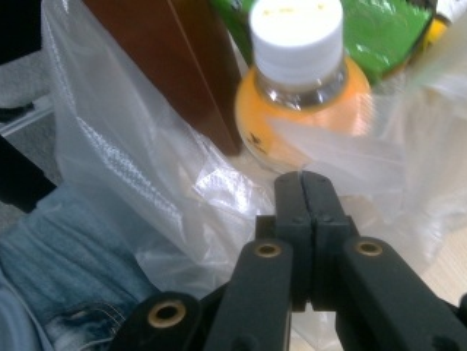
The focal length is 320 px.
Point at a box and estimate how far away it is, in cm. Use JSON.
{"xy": [174, 66], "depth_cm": 16.1}
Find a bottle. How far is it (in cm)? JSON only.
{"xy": [301, 94], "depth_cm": 11.4}
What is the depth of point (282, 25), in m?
0.097
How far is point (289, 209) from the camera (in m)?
0.085
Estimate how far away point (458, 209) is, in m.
0.221
